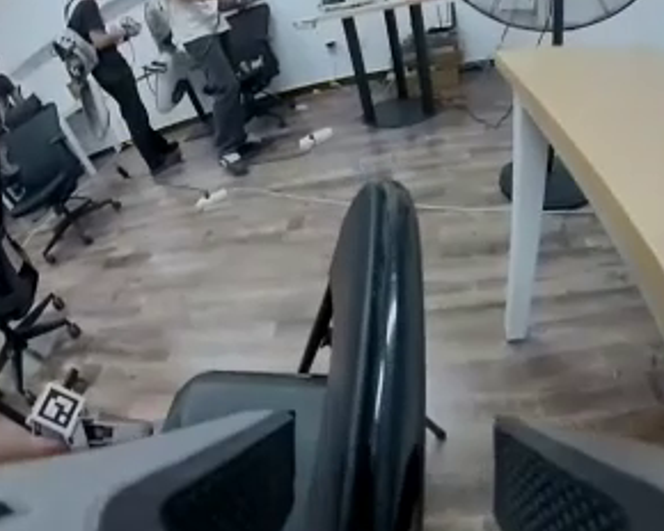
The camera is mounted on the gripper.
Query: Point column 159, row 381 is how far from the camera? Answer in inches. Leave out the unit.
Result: 49
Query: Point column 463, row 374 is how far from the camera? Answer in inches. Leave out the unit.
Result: 36
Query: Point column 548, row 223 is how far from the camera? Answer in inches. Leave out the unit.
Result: 47
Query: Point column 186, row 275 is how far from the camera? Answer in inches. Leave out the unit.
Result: 65
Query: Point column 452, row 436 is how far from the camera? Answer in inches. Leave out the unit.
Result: 32
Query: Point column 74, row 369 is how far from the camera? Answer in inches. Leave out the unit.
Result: 50
